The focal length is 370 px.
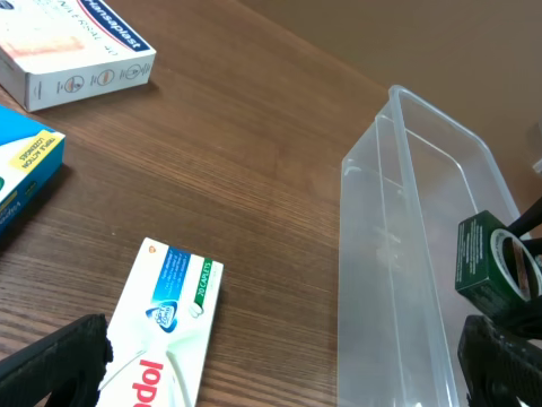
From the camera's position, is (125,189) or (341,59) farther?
(341,59)

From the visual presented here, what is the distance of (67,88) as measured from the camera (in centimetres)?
26.5

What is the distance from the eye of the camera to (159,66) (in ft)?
1.173

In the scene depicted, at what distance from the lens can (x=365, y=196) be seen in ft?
1.049

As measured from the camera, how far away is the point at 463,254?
0.804ft

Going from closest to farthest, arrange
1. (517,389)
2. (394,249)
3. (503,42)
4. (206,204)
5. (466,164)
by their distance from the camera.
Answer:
(517,389) → (394,249) → (206,204) → (466,164) → (503,42)

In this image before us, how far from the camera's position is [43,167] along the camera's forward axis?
220 mm

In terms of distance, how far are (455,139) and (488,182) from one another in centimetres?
5.9

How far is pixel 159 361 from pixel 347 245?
0.602ft

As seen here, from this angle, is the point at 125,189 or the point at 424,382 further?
the point at 125,189

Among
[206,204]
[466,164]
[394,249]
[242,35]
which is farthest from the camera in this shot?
[242,35]

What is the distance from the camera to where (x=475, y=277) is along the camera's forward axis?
22.2 centimetres

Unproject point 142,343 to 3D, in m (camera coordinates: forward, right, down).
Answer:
(0.184, -0.063, 0.069)

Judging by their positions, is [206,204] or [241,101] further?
[241,101]

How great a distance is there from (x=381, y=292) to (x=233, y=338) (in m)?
0.100

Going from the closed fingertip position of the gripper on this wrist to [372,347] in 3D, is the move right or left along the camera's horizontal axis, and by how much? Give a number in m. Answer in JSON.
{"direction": "right", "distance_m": 0.060}

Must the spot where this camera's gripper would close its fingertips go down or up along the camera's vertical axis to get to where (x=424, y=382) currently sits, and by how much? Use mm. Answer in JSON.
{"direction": "down", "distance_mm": 53}

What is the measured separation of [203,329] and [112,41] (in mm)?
231

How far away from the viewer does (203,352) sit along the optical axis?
0.196 m

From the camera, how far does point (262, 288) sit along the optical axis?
264 millimetres

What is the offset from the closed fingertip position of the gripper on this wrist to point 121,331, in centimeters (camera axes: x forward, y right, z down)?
(8.7, -7.7, 2.9)

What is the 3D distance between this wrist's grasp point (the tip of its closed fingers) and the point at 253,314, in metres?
0.159

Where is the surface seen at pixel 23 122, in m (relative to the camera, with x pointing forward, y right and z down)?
(0.220, -0.146, -0.048)

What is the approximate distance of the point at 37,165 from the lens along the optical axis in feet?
0.696

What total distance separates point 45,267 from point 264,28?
1.448 ft

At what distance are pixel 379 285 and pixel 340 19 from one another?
0.442 metres

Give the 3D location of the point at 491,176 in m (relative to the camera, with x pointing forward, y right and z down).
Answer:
(0.351, 0.218, -0.026)
